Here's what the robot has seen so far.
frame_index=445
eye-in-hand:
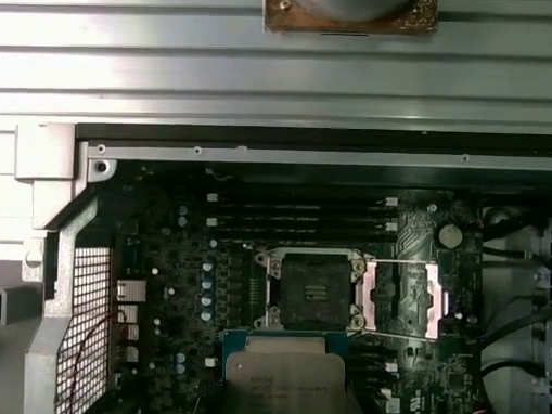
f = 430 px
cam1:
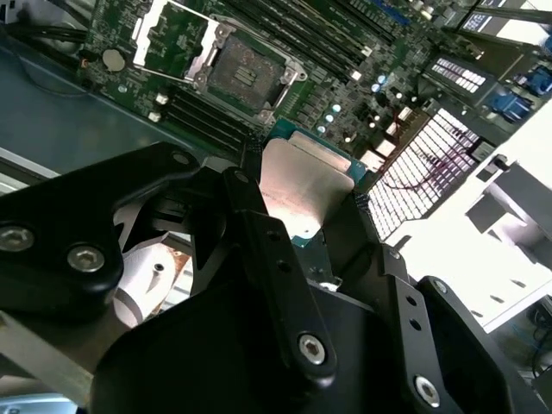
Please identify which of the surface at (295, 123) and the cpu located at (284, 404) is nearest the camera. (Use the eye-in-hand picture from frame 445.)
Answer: the cpu located at (284, 404)
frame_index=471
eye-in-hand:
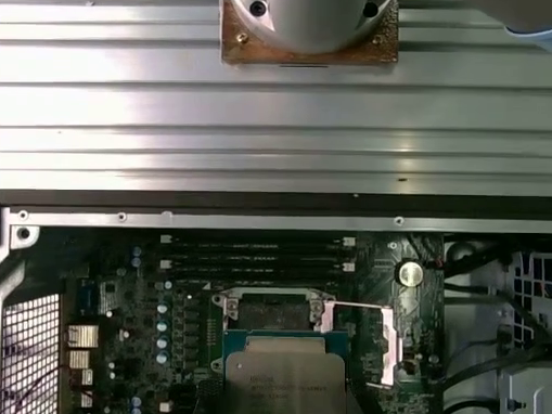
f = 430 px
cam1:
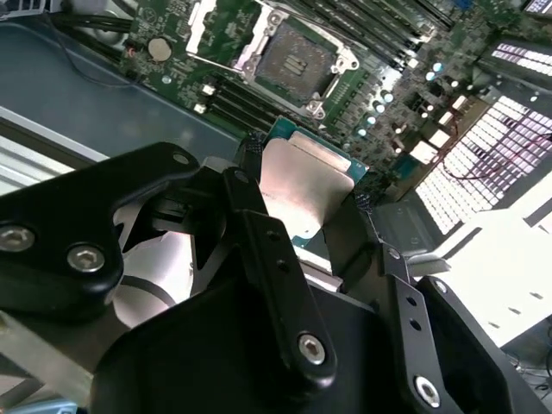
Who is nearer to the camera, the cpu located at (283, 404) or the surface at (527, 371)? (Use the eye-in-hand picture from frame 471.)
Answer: the cpu located at (283, 404)
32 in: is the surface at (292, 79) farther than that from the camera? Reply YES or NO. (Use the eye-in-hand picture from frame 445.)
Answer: NO
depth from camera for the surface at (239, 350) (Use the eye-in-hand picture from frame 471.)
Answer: 6.0 in
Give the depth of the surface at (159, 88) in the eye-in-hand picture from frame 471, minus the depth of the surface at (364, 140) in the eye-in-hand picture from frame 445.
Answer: 6.6 in
